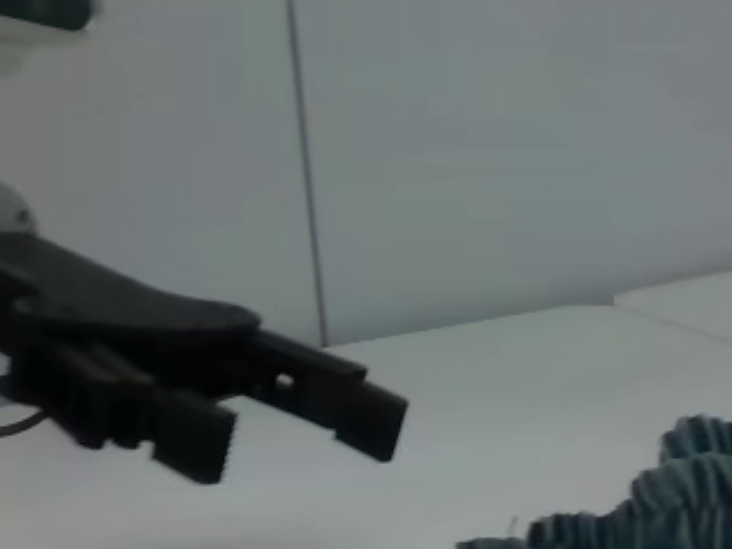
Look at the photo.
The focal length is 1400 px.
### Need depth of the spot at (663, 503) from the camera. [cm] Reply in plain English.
From the lens, the spot at (663, 503) is about 43.6 centimetres away.

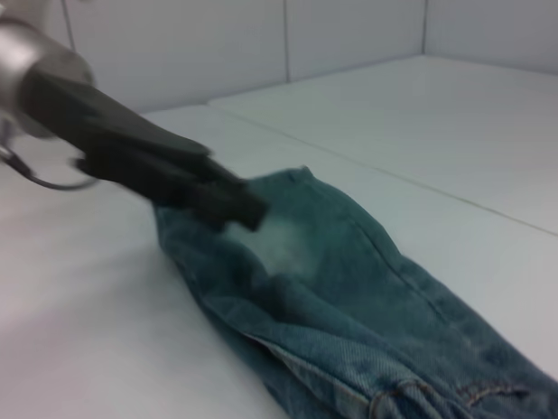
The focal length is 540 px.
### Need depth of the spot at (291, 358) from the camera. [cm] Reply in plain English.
From the lens, the spot at (291, 358) is about 32.6 centimetres away.

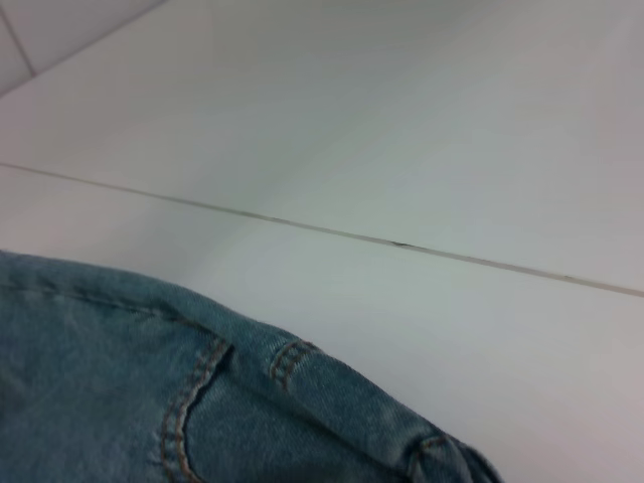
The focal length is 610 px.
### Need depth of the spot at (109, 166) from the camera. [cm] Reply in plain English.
From the lens, the spot at (109, 166) is about 64.8 centimetres away.

